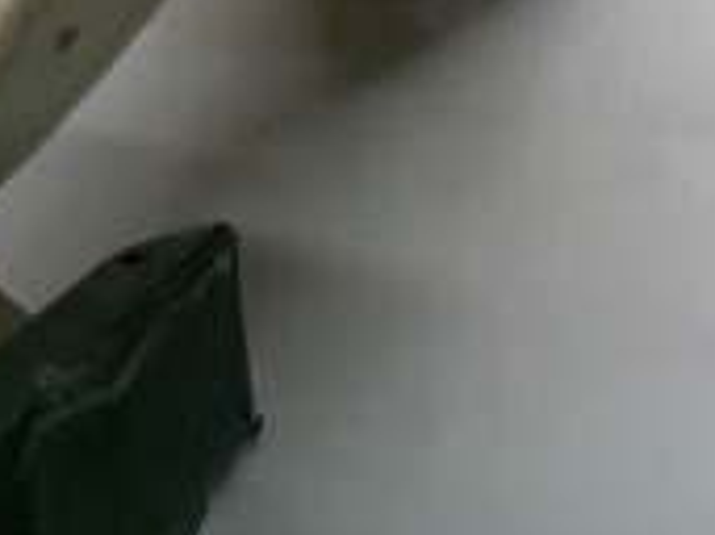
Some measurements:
The point at x=416, y=294 is at a depth of 11 cm.
The point at x=591, y=135 appears at a camera distance of 12 cm.
In this image, the depth of the point at x=227, y=177 is roughly 13 cm.
Straight-line distance, the point at x=591, y=135 to the point at x=340, y=386: 5 cm.
Seen from the camera, the point at x=278, y=85 lies at a depth of 14 cm.
In the comparison between the point at x=457, y=298 and the point at x=160, y=390, the closer to the camera is the point at x=160, y=390.
Looking through the camera, the point at x=340, y=386 is about 11 cm away.
